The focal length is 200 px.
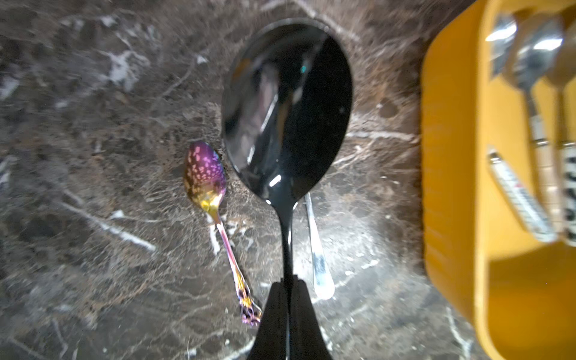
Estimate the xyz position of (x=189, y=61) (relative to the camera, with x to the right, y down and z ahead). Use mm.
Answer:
(-76, -85, 163)

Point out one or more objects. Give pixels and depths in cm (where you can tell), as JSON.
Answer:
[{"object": "yellow storage box", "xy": [448, 156], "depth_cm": 13.8}, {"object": "marble tabletop", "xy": [93, 218], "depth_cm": 17.6}, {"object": "iridescent spoon", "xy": [203, 174], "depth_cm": 16.1}, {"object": "silver spoon", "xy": [317, 264], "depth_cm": 18.7}, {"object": "black spoon", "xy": [287, 106]}]

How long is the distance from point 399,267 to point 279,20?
0.23m

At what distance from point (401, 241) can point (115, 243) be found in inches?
10.19

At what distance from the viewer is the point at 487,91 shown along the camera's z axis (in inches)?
4.22

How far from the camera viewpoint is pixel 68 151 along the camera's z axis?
16.8cm

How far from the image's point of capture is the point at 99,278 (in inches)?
7.18

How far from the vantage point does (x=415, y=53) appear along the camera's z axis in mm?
168

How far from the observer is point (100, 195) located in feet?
0.57

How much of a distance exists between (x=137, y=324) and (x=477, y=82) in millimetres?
309

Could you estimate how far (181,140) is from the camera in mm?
170

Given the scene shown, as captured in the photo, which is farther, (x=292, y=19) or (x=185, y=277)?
(x=185, y=277)

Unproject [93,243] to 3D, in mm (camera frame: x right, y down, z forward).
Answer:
(-168, 57, 178)

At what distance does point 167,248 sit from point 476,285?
0.749 feet

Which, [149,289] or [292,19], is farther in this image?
[149,289]

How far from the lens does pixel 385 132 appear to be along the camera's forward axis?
175 millimetres

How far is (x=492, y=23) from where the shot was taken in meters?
0.10
